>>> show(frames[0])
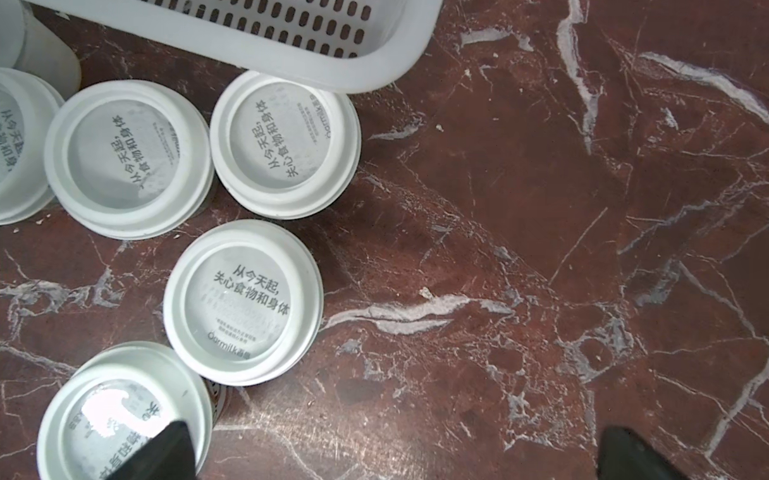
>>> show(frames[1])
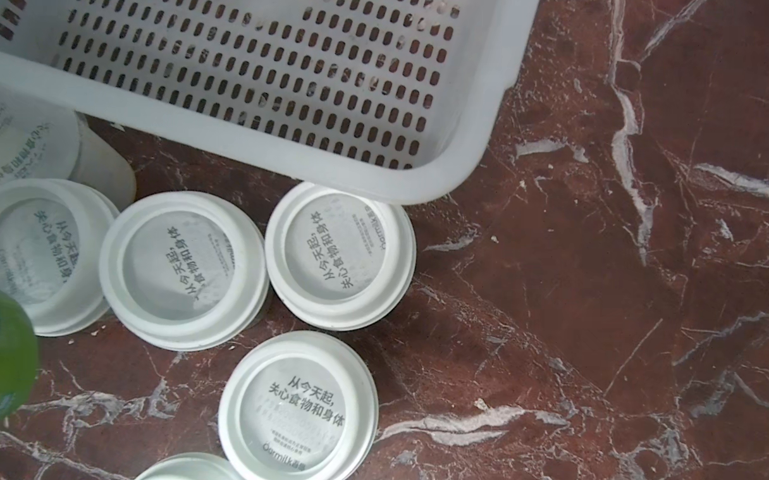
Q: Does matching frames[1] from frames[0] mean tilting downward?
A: no
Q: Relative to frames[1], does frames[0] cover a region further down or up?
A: down
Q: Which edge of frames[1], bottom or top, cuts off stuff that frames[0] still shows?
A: bottom
